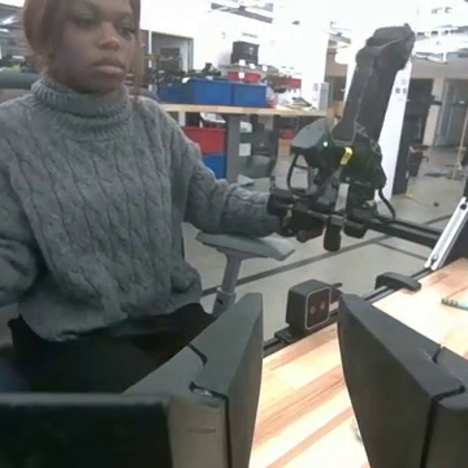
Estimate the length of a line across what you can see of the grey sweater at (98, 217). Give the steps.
Actual size ~ 35.4 cm
Endpoints: (75, 334), (123, 93)
Size in the image = sqrt((123 - 75)**2 + (334 - 93)**2) = 246 px
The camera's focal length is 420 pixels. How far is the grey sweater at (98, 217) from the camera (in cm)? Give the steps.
Distance = focal length * actual size / size in the image = 420 * 35.4 / 246 = 60.4 cm
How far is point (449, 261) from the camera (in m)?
0.739
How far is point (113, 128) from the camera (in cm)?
61.4
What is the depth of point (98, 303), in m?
0.608
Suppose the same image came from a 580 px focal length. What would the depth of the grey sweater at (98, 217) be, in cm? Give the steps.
Distance = focal length * actual size / size in the image = 580 * 35.4 / 246 = 83.5 cm
